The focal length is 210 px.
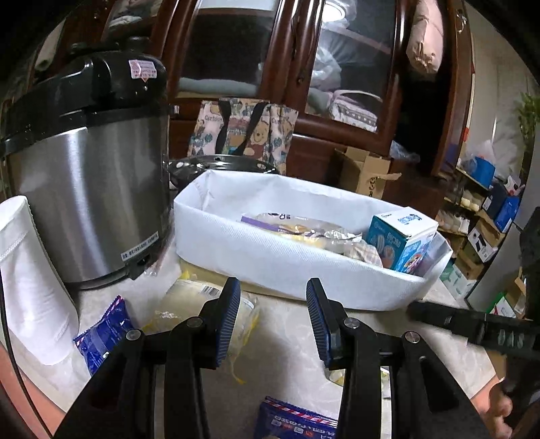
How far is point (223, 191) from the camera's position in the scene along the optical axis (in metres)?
0.27

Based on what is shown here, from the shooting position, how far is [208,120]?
430 millimetres

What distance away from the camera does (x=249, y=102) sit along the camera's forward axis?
1.409 ft

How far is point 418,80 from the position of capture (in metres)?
0.46

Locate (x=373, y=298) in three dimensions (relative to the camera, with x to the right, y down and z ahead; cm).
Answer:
(9.8, 6.7, 18.0)

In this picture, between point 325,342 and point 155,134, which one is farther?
point 155,134

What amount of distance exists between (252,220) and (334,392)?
0.18 metres

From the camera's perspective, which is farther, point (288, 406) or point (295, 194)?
point (295, 194)

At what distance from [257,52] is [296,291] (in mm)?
644

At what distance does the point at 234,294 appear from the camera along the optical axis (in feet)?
0.35

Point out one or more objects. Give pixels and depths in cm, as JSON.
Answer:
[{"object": "blue carton", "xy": [401, 236], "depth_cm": 20.0}]

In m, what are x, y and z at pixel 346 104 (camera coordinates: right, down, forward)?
(0.234, -0.404, 0.553)

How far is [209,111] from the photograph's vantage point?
421 millimetres

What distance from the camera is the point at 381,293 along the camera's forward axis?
174 mm

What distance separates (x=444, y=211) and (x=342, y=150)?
0.91 meters

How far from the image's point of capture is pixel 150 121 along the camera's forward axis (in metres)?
0.16

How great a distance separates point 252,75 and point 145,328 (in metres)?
0.66

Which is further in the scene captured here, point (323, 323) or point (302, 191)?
point (302, 191)
